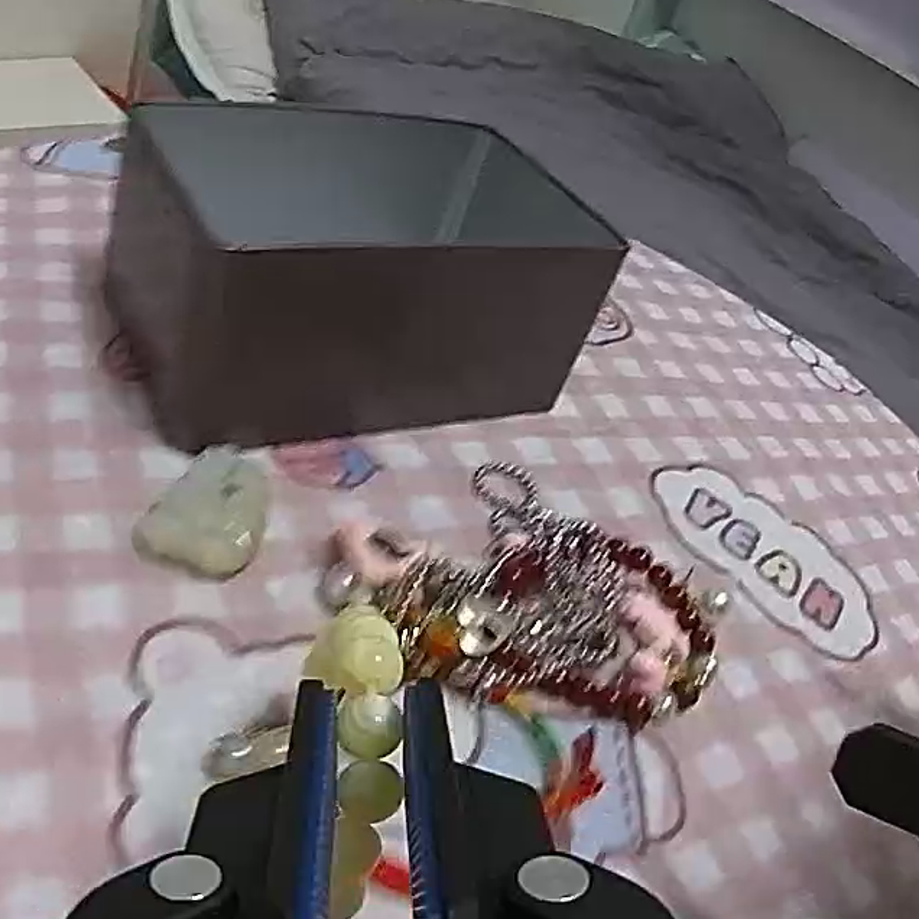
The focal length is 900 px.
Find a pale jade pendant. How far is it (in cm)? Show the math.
Position in the image: (205, 519)
Opposite edges: (160, 491), (266, 531)
Size in pixels = sqrt((266 - 160)^2 + (531 - 491)^2) = 113 px
Actual size ≈ 2.9 cm
Distance = focal length * actual size / size in pixels = 900 * 2.9 / 113 = 23.1 cm
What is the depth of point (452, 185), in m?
0.331
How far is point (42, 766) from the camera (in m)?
0.165
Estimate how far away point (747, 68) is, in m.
1.698
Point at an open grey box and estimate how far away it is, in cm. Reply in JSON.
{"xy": [350, 288], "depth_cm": 22.5}
